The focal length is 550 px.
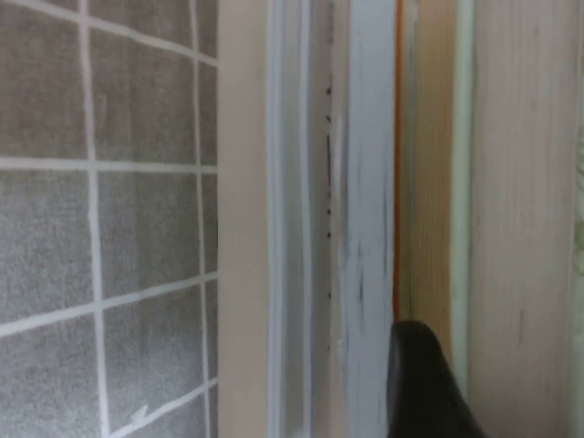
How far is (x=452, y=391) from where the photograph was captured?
0.084 metres

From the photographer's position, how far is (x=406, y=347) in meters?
0.099

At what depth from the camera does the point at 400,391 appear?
0.084 metres

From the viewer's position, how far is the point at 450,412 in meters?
0.078

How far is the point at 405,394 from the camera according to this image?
8.3 centimetres
